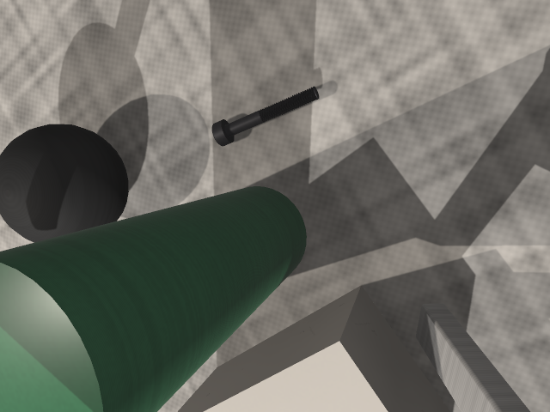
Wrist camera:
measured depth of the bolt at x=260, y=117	0.12 m
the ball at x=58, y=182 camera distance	0.11 m
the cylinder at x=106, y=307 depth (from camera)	0.05 m
